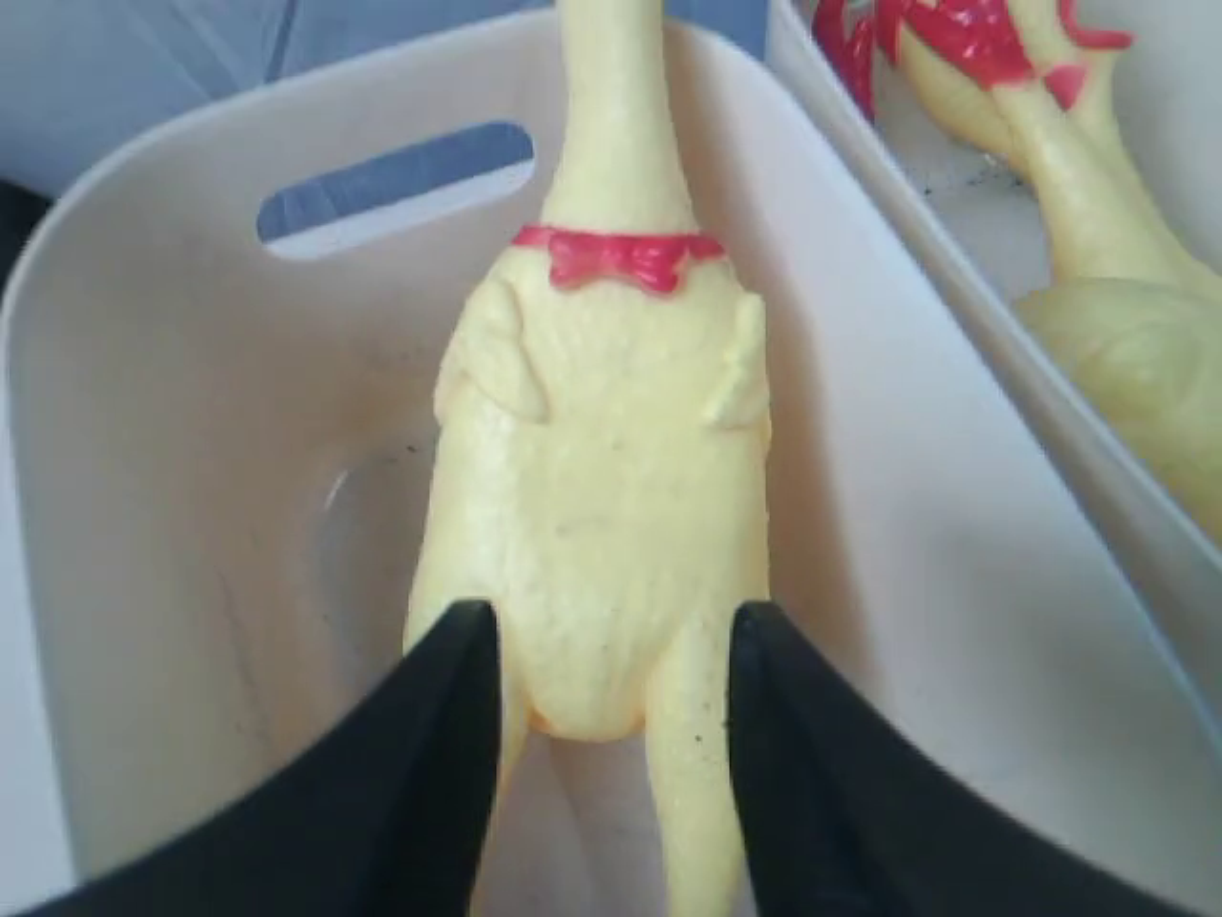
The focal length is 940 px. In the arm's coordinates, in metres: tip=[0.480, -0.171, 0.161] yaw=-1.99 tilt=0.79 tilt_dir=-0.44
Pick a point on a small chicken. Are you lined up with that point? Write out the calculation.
Small chicken: at (596, 501)
Spot straight below the gripper: (598, 774)
Offset right in the picture ≈ -0.002 m
Offset up in the picture ≈ 0.053 m
Picture right, in the arm's axes = (cos(yaw), sin(yaw)) = (cos(-1.99), sin(-1.99)) = (-0.407, -0.913)
Picture up, in the arm's axes = (-sin(yaw), cos(yaw)) = (0.913, -0.407)
Move = offset right × picture right + offset up × picture up = -0.002 × (-0.407, -0.913) + 0.053 × (0.913, -0.407) = (0.049, -0.020) m
Goal = tip + move = (0.480, -0.171) + (0.049, -0.020) = (0.529, -0.191) m
Length of the move = √(0.049² + (-0.020)²) = 0.053 m
Lined up (within 0.02 m)? 0.053 ≥ 0.02, so no
